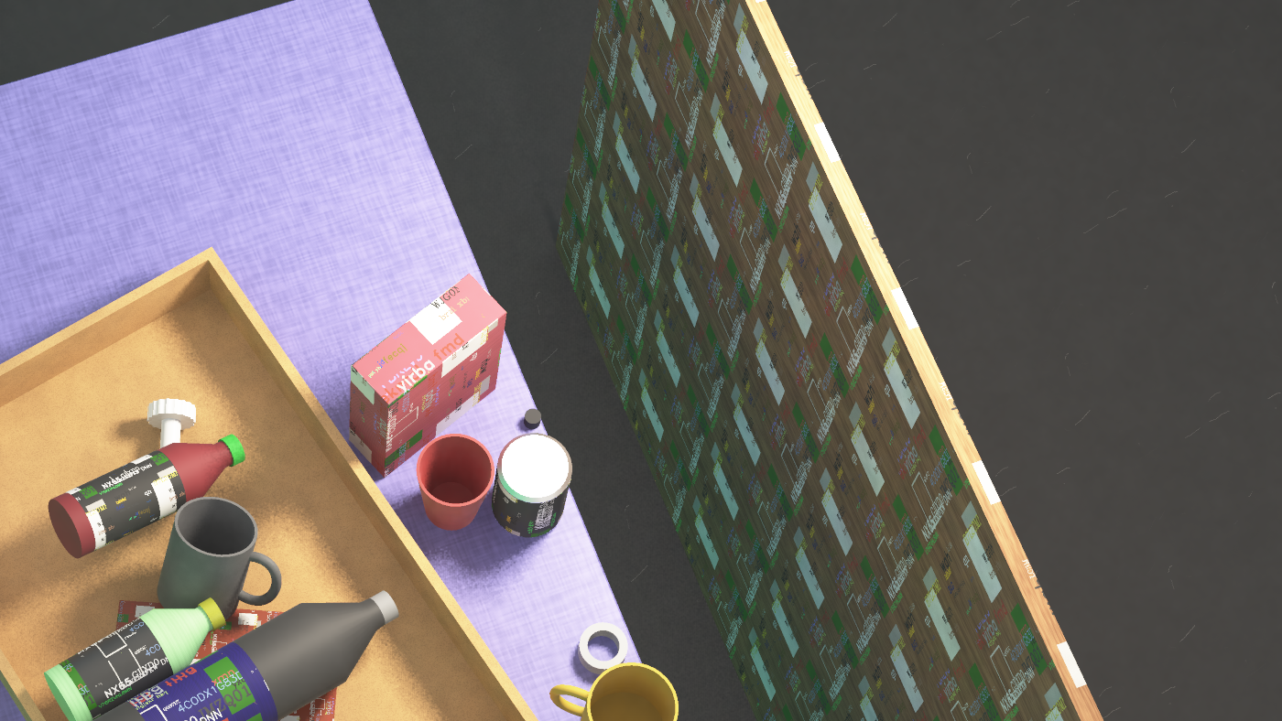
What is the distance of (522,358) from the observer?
3950 mm

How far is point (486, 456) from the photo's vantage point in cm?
279.8

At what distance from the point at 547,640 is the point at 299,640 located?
270 mm

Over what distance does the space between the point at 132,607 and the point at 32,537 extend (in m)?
0.129

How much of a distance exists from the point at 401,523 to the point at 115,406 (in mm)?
332

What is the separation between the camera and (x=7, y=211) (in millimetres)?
2955

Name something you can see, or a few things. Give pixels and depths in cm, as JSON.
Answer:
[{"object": "cup", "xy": [454, 479], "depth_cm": 288.0}, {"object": "mug", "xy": [623, 695], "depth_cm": 281.5}]

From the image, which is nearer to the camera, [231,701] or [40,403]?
[231,701]

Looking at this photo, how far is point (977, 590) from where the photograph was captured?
9.070 ft

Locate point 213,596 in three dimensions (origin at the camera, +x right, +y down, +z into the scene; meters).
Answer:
(-0.413, 0.228, 2.739)

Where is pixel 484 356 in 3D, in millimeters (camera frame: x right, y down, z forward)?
(-155, -4, 2814)

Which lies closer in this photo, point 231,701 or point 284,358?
point 231,701

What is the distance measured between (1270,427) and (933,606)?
4.185 feet

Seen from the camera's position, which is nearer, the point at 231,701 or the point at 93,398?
the point at 231,701

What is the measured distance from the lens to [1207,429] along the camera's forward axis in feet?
13.177

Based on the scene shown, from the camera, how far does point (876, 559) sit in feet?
9.988

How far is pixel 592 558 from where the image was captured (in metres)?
2.872

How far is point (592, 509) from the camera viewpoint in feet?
12.708
